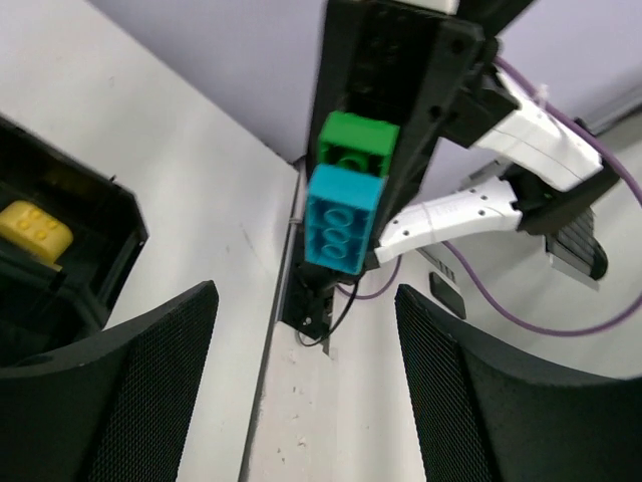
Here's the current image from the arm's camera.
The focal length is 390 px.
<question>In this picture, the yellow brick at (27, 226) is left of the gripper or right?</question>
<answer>Going by the photo, left.</answer>
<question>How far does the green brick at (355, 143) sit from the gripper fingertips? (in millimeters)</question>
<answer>Roughly 67 millimeters.</answer>
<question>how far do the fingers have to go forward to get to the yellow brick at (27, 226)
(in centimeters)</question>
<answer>15.2 centimeters or so.</answer>
